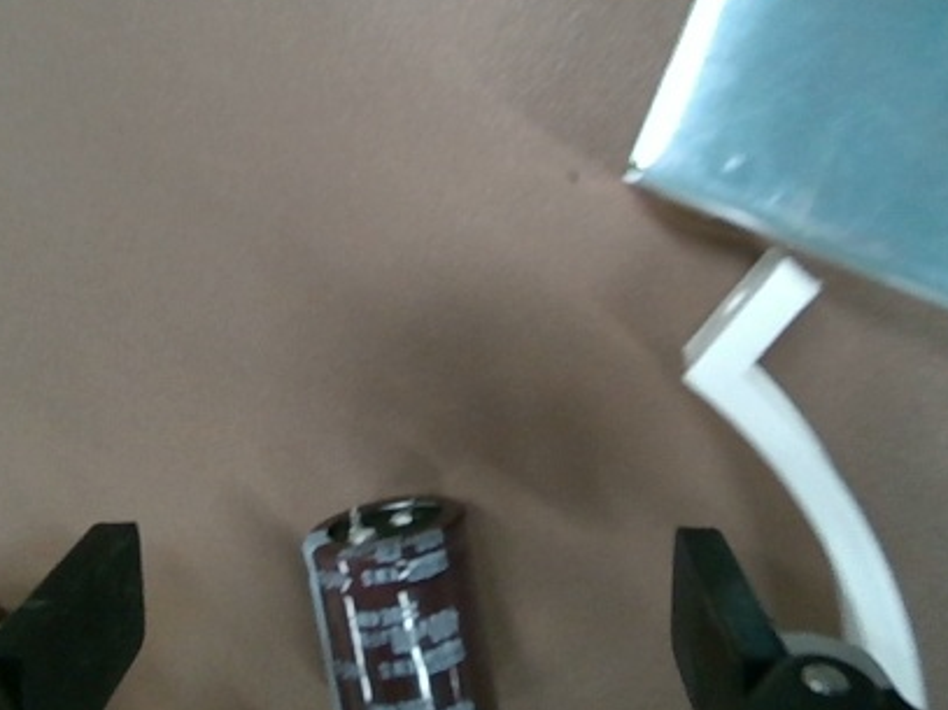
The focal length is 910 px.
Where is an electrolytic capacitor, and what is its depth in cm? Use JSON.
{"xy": [401, 639], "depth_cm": 16.0}
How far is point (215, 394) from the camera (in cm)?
18.6
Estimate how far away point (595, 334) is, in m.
0.17
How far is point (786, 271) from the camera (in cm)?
14.8
